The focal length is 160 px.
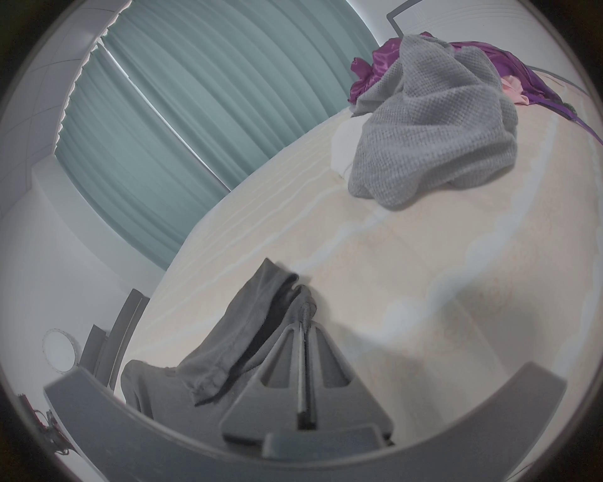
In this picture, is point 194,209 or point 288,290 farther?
point 194,209

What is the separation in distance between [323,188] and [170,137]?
1537 millimetres

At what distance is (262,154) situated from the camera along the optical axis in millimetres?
1177

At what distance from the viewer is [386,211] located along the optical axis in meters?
0.118

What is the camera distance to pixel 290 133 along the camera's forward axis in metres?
1.101

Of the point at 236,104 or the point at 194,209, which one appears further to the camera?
the point at 194,209

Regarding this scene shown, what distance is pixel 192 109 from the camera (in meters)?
0.869

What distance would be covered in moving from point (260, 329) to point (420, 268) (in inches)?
4.27

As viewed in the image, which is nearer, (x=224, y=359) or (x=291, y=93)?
(x=224, y=359)

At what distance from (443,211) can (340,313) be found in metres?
0.096

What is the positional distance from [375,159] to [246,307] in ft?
0.520

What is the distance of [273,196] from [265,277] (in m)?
0.229

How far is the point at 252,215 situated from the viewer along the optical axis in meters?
0.318

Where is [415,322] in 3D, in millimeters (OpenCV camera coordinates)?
(55, 39, 63)

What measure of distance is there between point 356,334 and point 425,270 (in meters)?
0.051

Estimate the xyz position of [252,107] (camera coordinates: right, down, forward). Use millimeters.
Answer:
(-353, -970, 945)

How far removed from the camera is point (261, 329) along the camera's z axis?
0.337 feet

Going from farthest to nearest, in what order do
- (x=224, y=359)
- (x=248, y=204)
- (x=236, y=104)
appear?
(x=236, y=104) → (x=248, y=204) → (x=224, y=359)

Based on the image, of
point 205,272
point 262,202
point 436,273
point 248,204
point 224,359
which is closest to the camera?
point 436,273

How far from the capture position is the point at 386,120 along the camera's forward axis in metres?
0.105

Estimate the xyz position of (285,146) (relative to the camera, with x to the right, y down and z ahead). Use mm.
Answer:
(-125, -742, 1159)

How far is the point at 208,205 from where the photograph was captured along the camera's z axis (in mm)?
1389

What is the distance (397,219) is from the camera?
108mm
